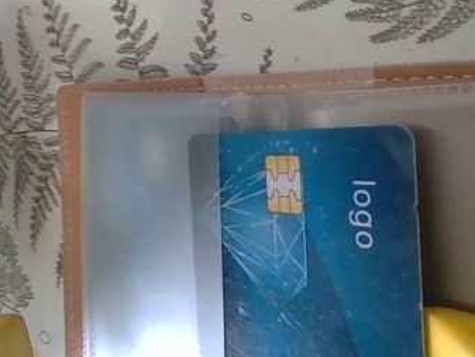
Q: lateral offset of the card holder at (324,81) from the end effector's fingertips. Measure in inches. Should be 0.9 inches right.
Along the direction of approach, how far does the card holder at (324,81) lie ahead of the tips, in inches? I'd say 1.5 inches.
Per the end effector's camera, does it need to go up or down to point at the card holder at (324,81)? Up, in the image.
